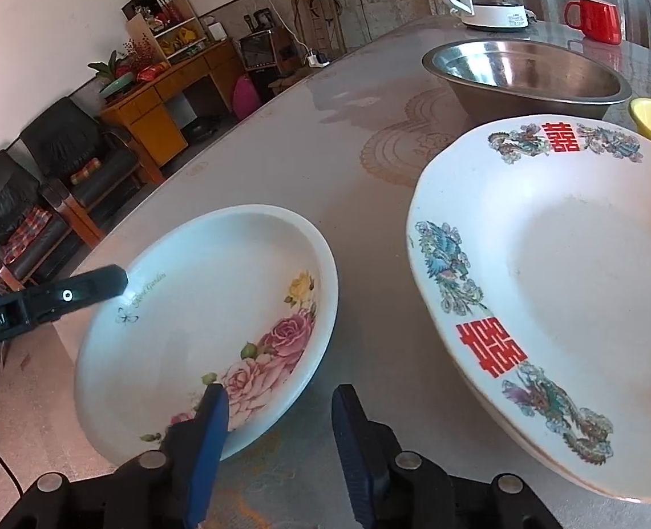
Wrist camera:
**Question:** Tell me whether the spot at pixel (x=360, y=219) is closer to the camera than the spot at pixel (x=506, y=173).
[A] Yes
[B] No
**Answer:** [B] No

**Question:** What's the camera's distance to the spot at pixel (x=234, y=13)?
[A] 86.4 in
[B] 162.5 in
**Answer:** [A] 86.4 in

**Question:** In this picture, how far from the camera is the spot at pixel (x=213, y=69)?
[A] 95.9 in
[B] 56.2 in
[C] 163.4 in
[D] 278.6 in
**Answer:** [A] 95.9 in

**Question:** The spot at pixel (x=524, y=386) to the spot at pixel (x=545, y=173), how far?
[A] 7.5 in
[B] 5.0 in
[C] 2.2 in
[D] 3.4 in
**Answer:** [B] 5.0 in

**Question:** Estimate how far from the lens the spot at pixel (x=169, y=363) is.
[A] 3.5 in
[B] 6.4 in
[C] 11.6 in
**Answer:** [B] 6.4 in

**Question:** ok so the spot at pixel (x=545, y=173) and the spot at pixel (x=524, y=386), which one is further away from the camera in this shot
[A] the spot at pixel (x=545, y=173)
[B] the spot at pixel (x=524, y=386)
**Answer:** [A] the spot at pixel (x=545, y=173)

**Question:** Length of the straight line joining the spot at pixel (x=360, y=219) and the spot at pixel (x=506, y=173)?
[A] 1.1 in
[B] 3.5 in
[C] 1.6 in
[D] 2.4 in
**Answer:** [B] 3.5 in

